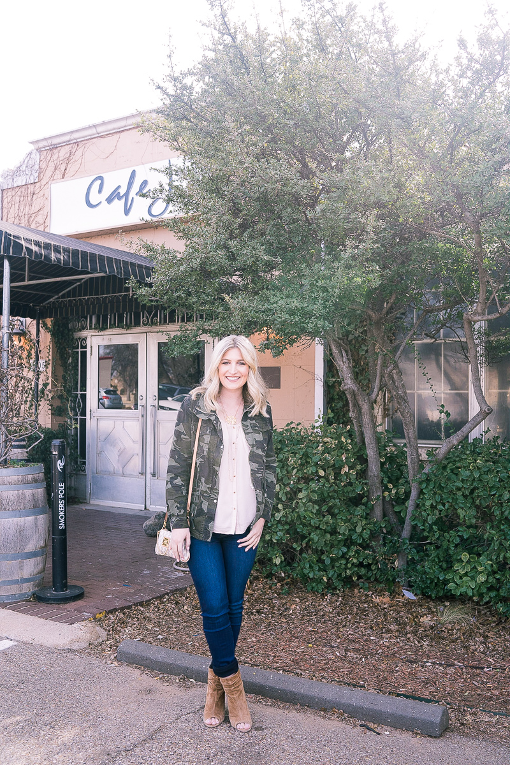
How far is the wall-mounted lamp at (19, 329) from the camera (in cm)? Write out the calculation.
Opposite edges: (18, 317), (18, 346)
Actual span ≈ 37.0 cm
Span in pixels = 346 - 317 = 29 px
Focal length ≈ 640 px
Depth = focal length × actual span / span in pixels = 640 × 37.0 / 29 = 816.6 cm
